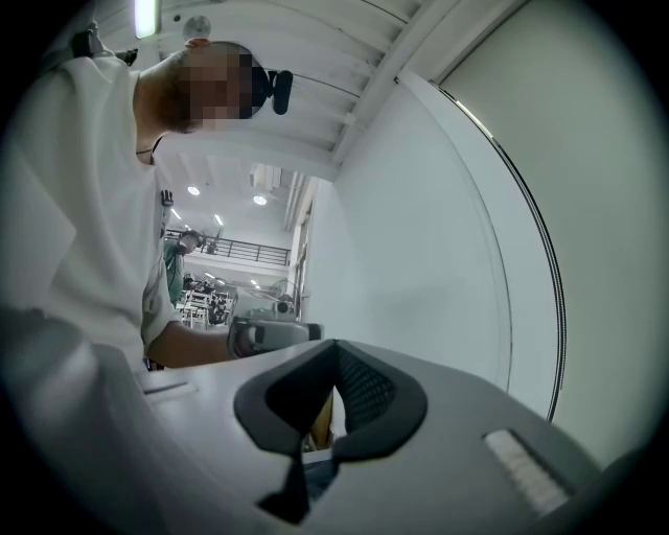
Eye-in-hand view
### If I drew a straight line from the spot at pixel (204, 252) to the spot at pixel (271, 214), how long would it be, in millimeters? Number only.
3340

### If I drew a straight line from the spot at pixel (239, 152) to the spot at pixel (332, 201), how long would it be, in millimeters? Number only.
1072

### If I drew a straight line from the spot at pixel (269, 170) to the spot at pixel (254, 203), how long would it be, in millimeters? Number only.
1939

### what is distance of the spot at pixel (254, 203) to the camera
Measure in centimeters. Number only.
617.9

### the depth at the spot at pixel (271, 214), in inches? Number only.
260.9

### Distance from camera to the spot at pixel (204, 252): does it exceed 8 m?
No

